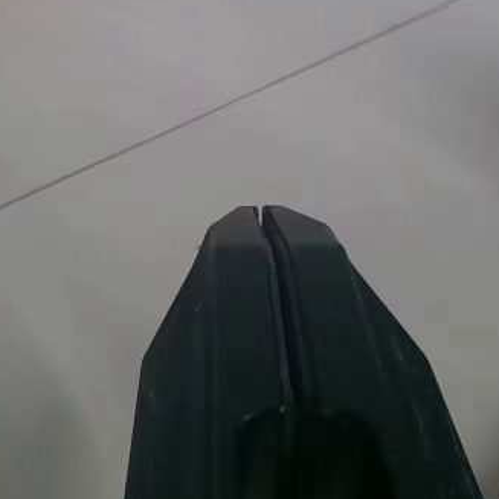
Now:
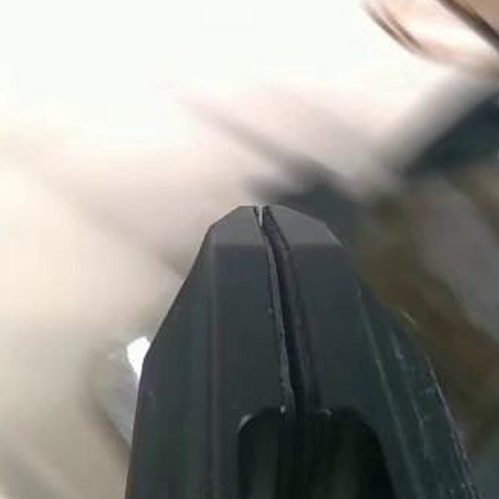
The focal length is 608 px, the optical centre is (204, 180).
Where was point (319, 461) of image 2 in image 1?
on the gripper
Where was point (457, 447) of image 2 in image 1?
on the gripper
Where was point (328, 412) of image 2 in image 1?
on the gripper
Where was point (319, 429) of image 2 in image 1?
on the gripper
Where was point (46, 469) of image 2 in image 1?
hidden
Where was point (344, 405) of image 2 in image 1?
on the gripper
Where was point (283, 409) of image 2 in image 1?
on the gripper
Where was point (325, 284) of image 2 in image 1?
on the gripper
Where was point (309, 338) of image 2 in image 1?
on the gripper
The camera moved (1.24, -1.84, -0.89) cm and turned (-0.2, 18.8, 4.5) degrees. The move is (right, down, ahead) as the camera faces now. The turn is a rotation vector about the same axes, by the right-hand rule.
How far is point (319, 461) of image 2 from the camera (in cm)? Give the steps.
In image 1: it moves with the camera, so can't triangulate
Estimated depth ≈ 6.0 cm
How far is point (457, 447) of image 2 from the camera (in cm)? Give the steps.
In image 1: it moves with the camera, so can't triangulate
Estimated depth ≈ 5.8 cm
